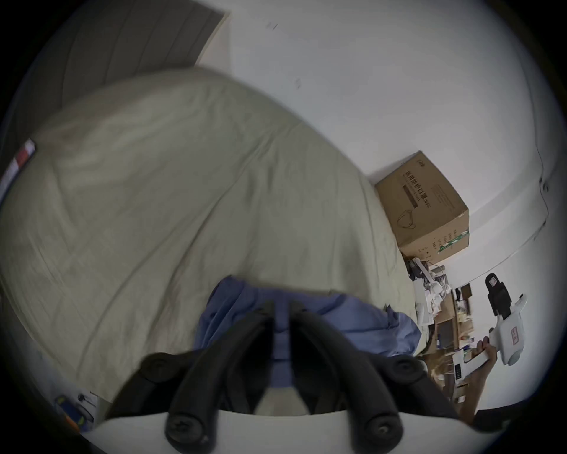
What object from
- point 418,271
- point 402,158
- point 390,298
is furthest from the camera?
point 402,158

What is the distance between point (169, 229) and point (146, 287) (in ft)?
0.26

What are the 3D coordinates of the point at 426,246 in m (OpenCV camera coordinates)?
(0.875, 0.113, 0.779)

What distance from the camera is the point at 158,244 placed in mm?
164

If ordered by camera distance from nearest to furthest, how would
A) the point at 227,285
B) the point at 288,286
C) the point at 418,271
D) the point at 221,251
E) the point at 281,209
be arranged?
the point at 227,285 < the point at 221,251 < the point at 288,286 < the point at 281,209 < the point at 418,271

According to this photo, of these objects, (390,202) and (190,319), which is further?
(390,202)

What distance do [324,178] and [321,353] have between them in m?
0.56

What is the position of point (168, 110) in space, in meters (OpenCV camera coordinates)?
(-0.274, -0.279, 0.271)

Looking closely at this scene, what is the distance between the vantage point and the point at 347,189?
0.65 meters

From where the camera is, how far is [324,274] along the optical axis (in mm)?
317

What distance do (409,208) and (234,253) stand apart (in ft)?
3.59

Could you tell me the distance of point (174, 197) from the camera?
205 mm

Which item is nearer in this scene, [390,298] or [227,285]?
[227,285]

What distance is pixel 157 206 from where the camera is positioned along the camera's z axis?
0.18 meters

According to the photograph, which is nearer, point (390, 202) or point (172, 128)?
point (172, 128)

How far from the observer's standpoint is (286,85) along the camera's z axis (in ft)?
2.38

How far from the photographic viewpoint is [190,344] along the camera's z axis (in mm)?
133

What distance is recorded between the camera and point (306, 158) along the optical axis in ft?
1.81

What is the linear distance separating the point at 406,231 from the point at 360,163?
58.1 cm

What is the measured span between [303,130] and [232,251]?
743 mm

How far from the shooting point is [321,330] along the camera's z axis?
2.74 inches

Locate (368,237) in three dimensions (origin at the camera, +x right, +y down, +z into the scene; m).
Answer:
(0.305, 0.035, 0.554)

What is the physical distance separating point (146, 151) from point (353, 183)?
0.81 m
